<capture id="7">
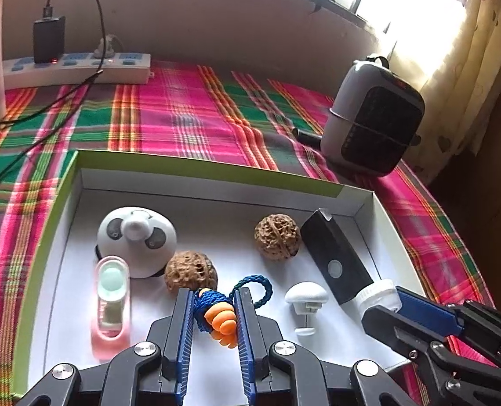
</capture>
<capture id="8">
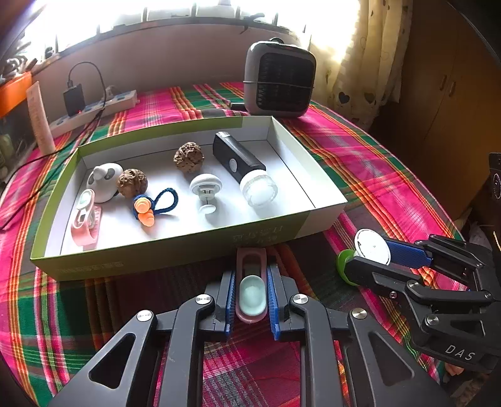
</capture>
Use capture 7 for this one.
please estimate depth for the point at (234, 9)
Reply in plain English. The point at (234, 9) has a depth from the camera of 42.4 cm.
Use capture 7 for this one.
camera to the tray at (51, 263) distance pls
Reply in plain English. Seen from the camera, the tray at (51, 263) lies at a depth of 10.8 cm.
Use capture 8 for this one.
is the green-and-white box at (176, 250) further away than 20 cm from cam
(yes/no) No.
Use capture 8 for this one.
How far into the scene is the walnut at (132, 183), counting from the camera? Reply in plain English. The camera sees the walnut at (132, 183) at a depth of 13.6 cm.
